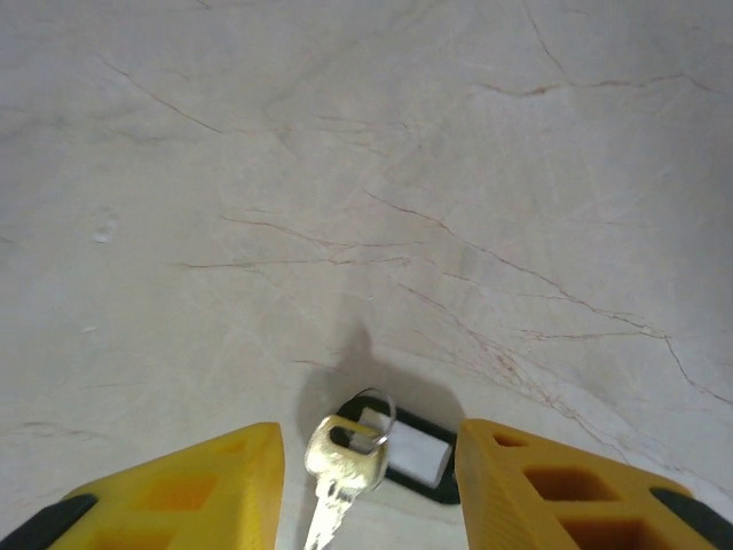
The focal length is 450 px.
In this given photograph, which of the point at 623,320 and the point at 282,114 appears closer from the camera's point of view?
the point at 623,320

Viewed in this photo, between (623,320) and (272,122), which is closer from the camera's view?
(623,320)

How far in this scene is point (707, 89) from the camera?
146mm

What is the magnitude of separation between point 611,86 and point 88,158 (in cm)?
18.7

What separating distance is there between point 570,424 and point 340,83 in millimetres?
137

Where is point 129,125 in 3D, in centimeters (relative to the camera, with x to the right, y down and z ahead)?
(-8.6, -5.6, 16.6)

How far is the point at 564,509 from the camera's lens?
0.059m

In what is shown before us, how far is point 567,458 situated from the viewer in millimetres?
71

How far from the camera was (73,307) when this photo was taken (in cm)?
15.9

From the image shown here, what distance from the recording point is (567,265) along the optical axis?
14.4cm

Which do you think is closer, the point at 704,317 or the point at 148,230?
the point at 704,317

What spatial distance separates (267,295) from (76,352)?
0.234ft

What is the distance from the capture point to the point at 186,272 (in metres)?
0.156

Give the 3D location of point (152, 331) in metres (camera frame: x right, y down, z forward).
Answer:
(-0.072, 0.019, 0.155)

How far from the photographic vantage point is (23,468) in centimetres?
15.3

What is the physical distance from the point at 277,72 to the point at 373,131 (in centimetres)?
4.2

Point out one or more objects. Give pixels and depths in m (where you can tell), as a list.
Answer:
- keyring (375, 415)
- black tag (422, 461): 0.140 m

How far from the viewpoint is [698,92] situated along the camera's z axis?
147 millimetres
